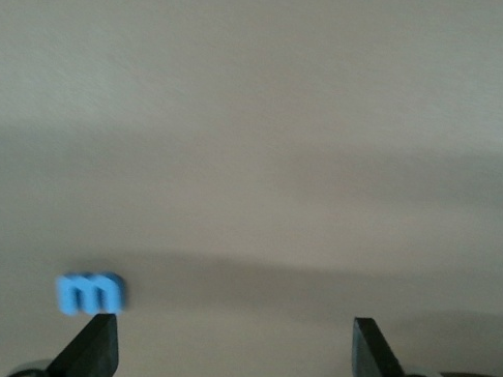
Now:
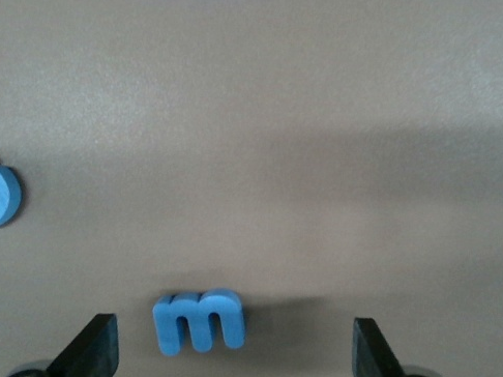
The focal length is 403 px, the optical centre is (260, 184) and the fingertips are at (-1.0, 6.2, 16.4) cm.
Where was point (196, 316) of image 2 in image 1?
[87, 290]
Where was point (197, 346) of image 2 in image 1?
[86, 310]
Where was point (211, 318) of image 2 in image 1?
[98, 292]
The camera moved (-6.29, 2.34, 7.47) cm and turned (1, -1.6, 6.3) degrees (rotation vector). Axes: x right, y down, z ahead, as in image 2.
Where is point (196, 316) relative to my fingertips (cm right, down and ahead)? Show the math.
In image 1: (87, 290)
Lens distortion: small
Without the rotation = (87, 290) rotated by (-1, 1.6, -6.3) degrees = (112, 314)
Parallax in x = 112 - 196 = -84 px
Pixels from centre = 112 - 260 = -148 px
Depth = (focal length × move right - pixels from centre × move ahead) / parallax = (403 × (-6.29) - (-148) × 7.47) / (-84) = (-2534.87 - (-1105.56)) / (-84) = -1429.31 / (-84) = 17.0 cm
Right of the camera = (x - centre x) × depth / focal length = (196 - 260) × 17.0 / 403 = -2.7 cm
Down from the camera = (y - centre y) × depth / focal length = (316 - 184) × 17.0 / 403 = 5.6 cm
Offset = (right, down, depth) - fingertips = (-2.7, 5.6, 17.0) - (-1.0, 6.2, 16.4) = (-1.7, -0.6, 0.6) cm
Would closing now pinch that exact spot? maybe
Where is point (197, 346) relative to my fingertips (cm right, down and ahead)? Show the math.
In image 1: (86, 310)
Lens distortion: small
Without the rotation = (86, 310) rotated by (-1, 1.6, -6.3) degrees = (113, 334)
Parallax in x = 113 - 197 = -84 px
Pixels from centre = 113 - 260 = -147 px
Depth = (focal length × move right - pixels from centre × move ahead) / parallax = (403 × (-6.29) - (-147) × 7.47) / (-84) = (-2534.87 - (-1098.09)) / (-84) = -1436.78 / (-84) = 17.1 cm
Right of the camera = (x - centre x) × depth / focal length = (197 - 260) × 17.1 / 403 = -2.7 cm
Down from the camera = (y - centre y) × depth / focal length = (346 - 184) × 17.1 / 403 = 6.9 cm
Offset = (right, down, depth) - fingertips = (-2.7, 6.9, 17.1) - (-1.0, 6.2, 16.4) = (-1.7, 0.7, 0.7) cm
Would closing now pinch that exact spot? maybe
